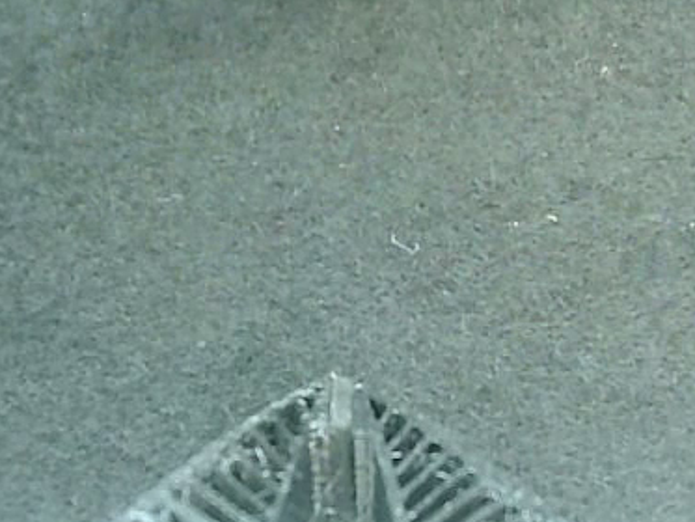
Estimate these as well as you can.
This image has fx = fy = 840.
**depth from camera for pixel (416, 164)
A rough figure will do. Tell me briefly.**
About 155 mm from the camera.

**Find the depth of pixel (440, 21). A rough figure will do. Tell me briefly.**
About 157 mm.

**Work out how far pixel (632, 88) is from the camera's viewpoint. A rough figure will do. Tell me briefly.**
Depth: 152 mm.

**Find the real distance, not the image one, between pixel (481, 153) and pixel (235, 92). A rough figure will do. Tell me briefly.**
I'd say 47 mm.

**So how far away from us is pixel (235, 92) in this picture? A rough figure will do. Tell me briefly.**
159 mm.

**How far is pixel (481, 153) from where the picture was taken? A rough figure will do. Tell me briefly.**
Roughly 154 mm from the viewpoint.

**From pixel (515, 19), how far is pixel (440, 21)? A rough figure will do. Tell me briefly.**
Roughly 14 mm in a straight line.

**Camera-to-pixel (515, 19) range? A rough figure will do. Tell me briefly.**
The depth is 156 mm.

